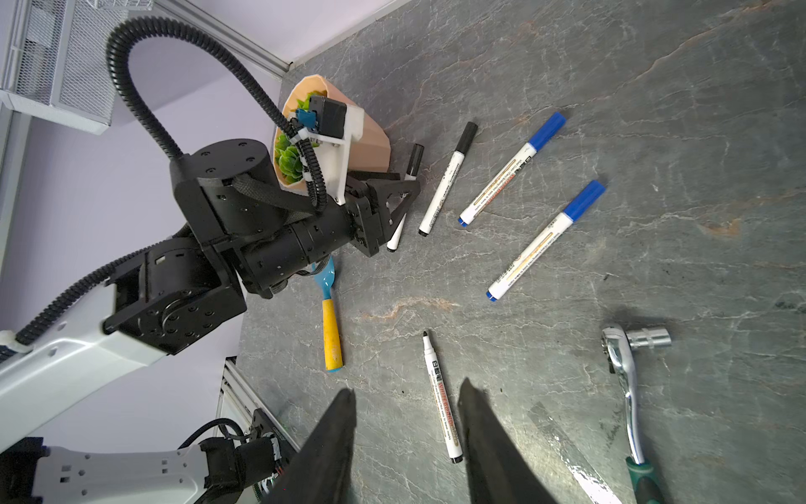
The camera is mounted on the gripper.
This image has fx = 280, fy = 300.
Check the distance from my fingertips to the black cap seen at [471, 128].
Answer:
Looks like 11.7 in.
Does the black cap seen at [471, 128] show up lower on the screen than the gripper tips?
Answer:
No.
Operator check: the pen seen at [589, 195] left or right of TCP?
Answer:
The answer is right.
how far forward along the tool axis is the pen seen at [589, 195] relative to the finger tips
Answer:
About 6.7 in.
